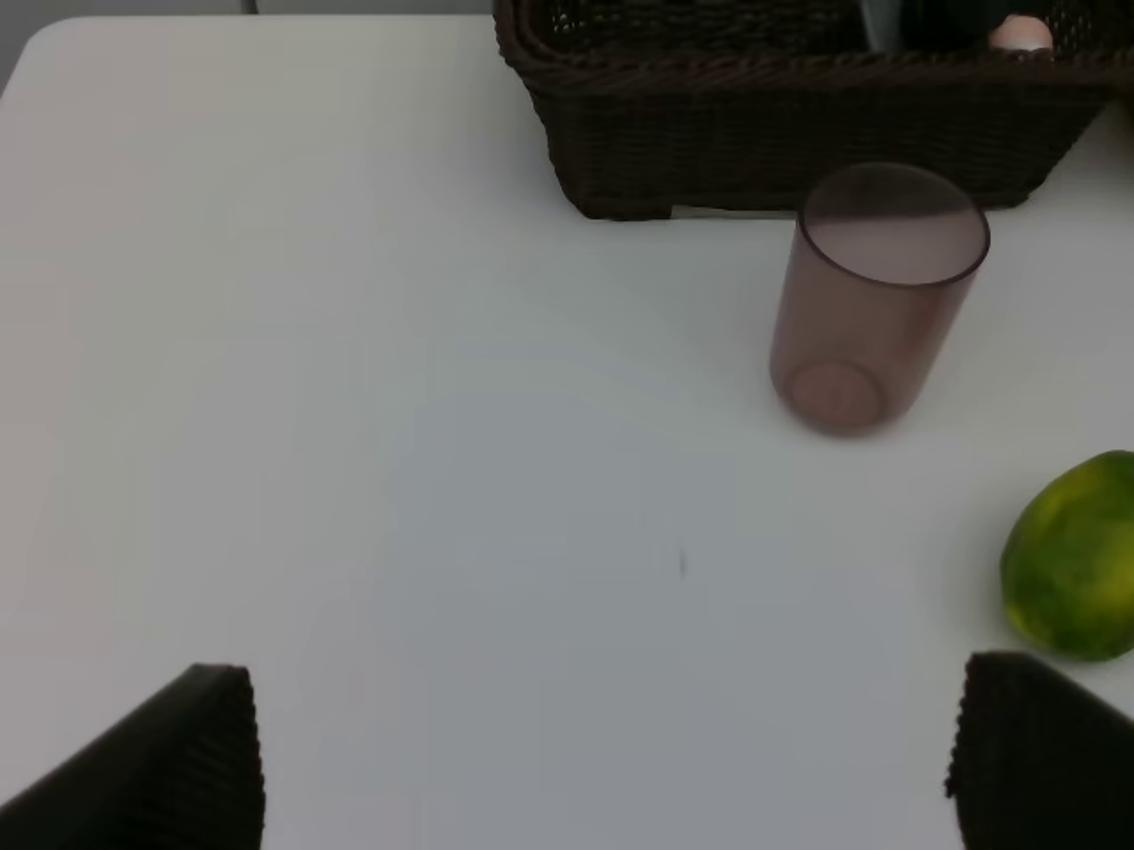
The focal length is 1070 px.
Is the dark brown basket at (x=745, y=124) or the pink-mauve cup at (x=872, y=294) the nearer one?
the pink-mauve cup
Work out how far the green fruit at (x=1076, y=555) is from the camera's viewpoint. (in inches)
13.6 in
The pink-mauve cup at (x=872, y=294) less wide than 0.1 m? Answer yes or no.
yes
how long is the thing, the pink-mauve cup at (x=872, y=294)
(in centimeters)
10.8 cm
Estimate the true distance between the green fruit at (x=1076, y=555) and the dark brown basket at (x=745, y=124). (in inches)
8.9 in
